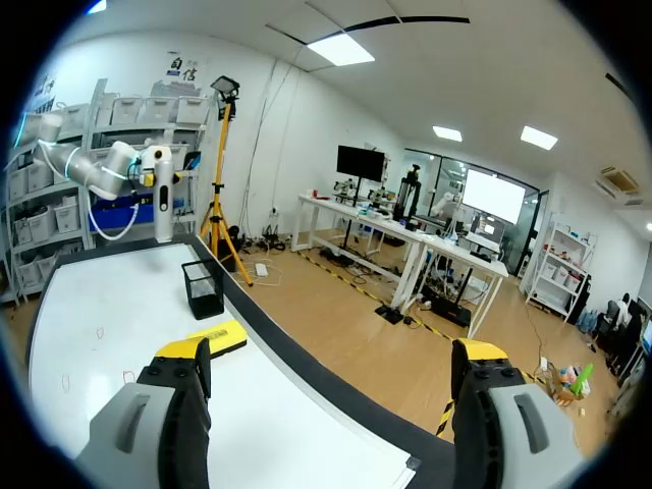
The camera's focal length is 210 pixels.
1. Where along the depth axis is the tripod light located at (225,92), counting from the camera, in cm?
Its depth is about 128.2 cm.
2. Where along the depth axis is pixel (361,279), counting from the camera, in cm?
Its depth is about 241.4 cm.
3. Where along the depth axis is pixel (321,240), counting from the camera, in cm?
Its depth is about 290.8 cm.
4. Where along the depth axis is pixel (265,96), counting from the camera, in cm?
Its depth is about 220.8 cm.
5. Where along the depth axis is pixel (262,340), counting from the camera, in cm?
Its depth is about 36.7 cm.
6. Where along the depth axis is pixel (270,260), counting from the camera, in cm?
Its depth is about 241.7 cm.
